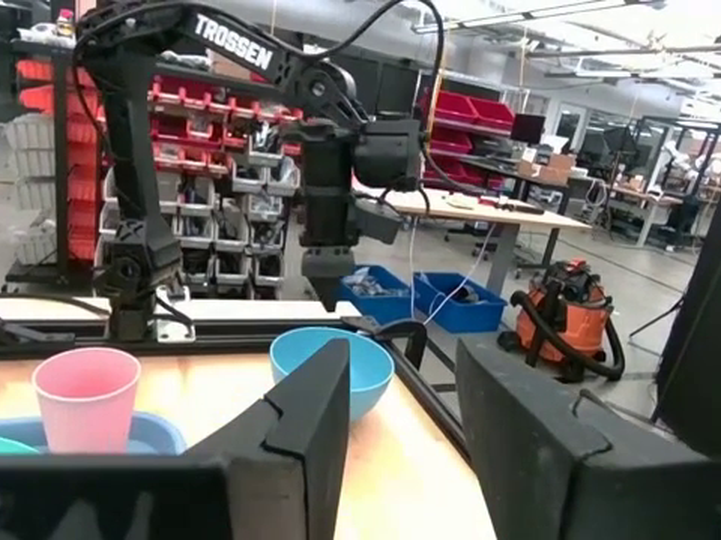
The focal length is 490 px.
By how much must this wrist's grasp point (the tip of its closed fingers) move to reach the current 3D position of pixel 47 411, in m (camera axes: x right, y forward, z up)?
(-0.256, 0.266, -0.093)

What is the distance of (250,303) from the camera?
2.694ft

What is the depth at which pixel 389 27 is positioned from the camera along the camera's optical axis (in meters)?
4.980

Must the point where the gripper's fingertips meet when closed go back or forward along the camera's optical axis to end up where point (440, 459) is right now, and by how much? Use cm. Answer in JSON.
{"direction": "forward", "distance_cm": 43.3}

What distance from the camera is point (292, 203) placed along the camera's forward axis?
7.402ft

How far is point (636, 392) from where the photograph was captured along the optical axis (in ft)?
8.225

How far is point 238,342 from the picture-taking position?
674 mm

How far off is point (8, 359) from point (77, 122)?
6.763 feet

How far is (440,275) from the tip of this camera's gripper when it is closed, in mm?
3036

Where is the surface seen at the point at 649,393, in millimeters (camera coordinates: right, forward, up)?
(1497, 2516, -642)

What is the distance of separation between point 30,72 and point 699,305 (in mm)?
3185

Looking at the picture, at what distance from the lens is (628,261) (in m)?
4.924

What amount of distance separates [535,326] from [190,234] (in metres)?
1.771

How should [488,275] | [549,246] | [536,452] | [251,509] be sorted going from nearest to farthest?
[251,509], [536,452], [488,275], [549,246]

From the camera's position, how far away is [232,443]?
0.197ft

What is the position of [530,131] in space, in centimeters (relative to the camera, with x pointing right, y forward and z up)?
(152.6, 437.0, 124.6)

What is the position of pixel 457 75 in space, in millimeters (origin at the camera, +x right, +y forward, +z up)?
(974, 4908, 1961)

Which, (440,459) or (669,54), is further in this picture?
(669,54)

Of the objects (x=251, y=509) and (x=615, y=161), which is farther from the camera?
(x=615, y=161)

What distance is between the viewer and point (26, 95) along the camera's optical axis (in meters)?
2.180

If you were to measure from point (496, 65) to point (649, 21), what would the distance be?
1433 millimetres

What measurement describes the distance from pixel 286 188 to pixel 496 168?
8.257ft

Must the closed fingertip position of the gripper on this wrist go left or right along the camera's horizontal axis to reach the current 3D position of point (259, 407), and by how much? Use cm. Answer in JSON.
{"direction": "left", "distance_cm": 2.4}

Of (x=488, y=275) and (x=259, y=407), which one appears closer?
(x=259, y=407)

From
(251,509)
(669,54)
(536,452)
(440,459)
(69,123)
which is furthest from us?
(669,54)

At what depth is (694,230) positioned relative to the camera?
212.74 inches

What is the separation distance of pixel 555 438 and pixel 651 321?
3854 millimetres
